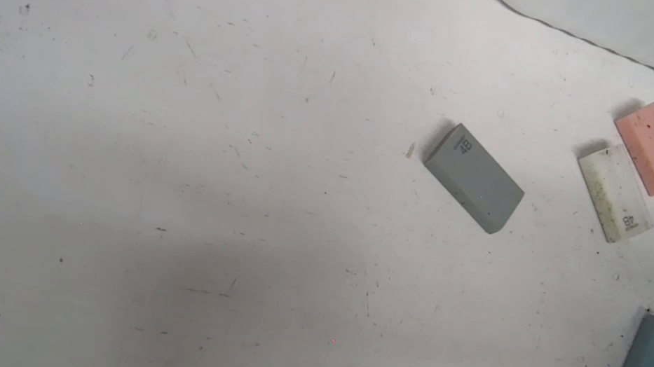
Length of the grey eraser near x=465, y=167?
The longest side of the grey eraser near x=465, y=167 is approximately 1.8 inches.
What's farther from the viewpoint: the grey eraser near x=465, y=167 or the pink eraser near x=643, y=129?
In this photo, of the grey eraser near x=465, y=167 and the pink eraser near x=643, y=129, the more distant one is the pink eraser.
Measure the width of the grey eraser near x=465, y=167 from the image.
The true width of the grey eraser near x=465, y=167 is 1.1 inches.
Report the point-to-point distance between the grey eraser near x=465, y=167 and the pink eraser near x=643, y=129.
As the crow flies, the grey eraser near x=465, y=167 to the pink eraser near x=643, y=129 is 4.6 inches.
